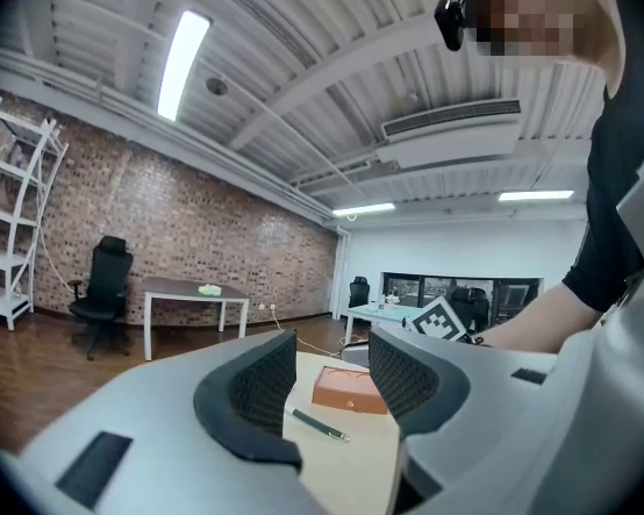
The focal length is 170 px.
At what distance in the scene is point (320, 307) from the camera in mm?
4555

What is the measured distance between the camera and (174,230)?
1.978 meters

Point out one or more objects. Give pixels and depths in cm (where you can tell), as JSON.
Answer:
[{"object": "orange tray", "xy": [345, 387], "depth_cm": 49.9}, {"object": "squeegee handle", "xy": [316, 423]}]

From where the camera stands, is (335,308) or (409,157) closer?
(409,157)

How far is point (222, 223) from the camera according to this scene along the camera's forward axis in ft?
8.230

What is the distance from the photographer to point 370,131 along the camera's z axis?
1.800 meters

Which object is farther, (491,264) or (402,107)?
(491,264)

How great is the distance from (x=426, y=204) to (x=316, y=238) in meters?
2.665

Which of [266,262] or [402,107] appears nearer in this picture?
[402,107]

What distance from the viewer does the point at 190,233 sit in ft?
7.031

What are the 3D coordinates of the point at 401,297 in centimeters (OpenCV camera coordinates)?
(190.1, 97.7, 395.5)

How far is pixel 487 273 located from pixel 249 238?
4.798m

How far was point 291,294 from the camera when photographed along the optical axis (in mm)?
3749

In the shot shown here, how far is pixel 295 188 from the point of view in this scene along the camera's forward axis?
2991mm

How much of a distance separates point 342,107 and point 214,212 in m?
2.252

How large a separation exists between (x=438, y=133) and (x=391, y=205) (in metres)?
1.413

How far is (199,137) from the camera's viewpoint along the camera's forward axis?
1.644 metres

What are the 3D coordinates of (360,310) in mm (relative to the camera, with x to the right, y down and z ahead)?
(481, 676, 2132)
